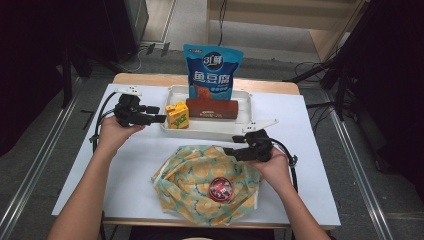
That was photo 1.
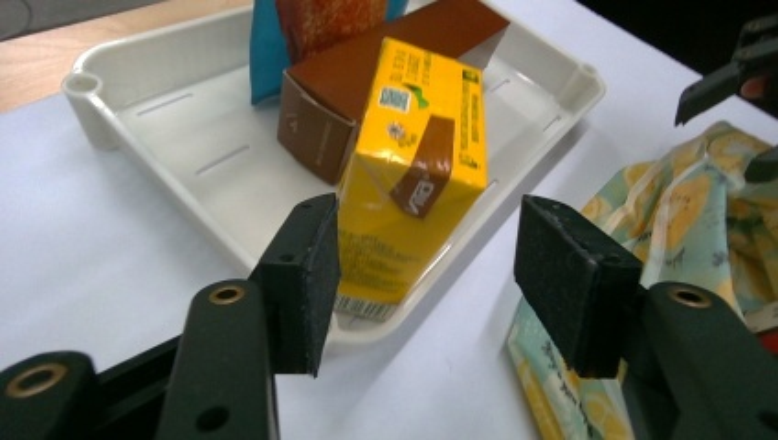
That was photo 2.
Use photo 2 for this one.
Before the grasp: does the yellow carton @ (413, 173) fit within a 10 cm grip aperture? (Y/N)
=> Y
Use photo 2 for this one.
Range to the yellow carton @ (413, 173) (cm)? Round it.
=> 11 cm
